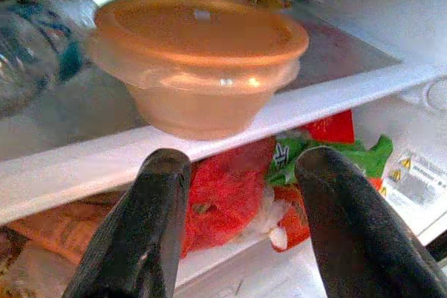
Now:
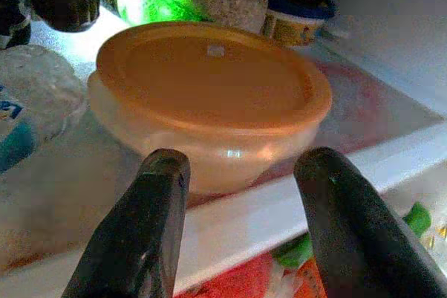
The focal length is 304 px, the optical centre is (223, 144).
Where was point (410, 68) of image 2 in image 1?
[374, 23]
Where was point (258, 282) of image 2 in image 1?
[253, 199]
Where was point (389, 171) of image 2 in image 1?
[353, 95]
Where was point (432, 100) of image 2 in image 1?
[393, 48]
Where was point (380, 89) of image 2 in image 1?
[350, 42]
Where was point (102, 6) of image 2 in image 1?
out of view
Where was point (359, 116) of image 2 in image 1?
[332, 61]
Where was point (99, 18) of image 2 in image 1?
out of view
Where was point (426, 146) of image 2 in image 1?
[385, 80]
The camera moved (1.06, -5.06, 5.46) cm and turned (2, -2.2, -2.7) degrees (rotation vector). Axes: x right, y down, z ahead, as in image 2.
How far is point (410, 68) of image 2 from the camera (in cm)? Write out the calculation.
Same point in image 1: (374, 23)
Lens distortion: small
Corrected for the turn = (374, 23) rotated by (-2, 2.2, 2.7) degrees = (392, 40)
Disparity in y = 40 − 68 = -28 px
Pixels from centre = 40 − 144 = -104 px
Depth = (focal length × move down − pixels from centre × move ahead) ÷ disparity = (304 × (-5.06) − (-104) × 5.46) ÷ (-28) = (-1538.24 − (-567.84)) ÷ (-28) = -970.4 ÷ (-28) = 34.7 cm
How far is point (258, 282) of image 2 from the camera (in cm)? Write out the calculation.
Same point in image 1: (253, 199)
Lens distortion: small
Corrected for the turn = (253, 199) rotated by (-2, 2.2, 2.7) degrees = (262, 212)
Disparity in y = 212 − 282 = -70 px
Pixels from centre = 212 − 144 = 68 px
Depth = (focal length × move down − pixels from centre × move ahead) ÷ disparity = (304 × (-5.06) − 68 × 5.46) ÷ (-70) = (-1538.24 − 371.28) ÷ (-70) = -1909.52 ÷ (-70) = 27.3 cm
